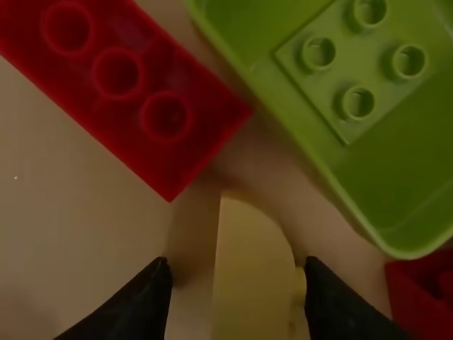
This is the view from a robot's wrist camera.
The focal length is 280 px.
> For an observer opposite the camera and looking at it, does the green hollow block at pixel (x=396, y=163) appear to the right of the pale yellow block at pixel (x=255, y=276)?
no
> If the gripper drifted off the pale yellow block at pixel (x=255, y=276) and ended up over the green hollow block at pixel (x=396, y=163), which way did it drift, left or right?
right
> In a 1x2 grid whose cells are indexed by decreasing x, which cell contains the red brick at pixel (x=141, y=92), column 1 or column 0?
column 1
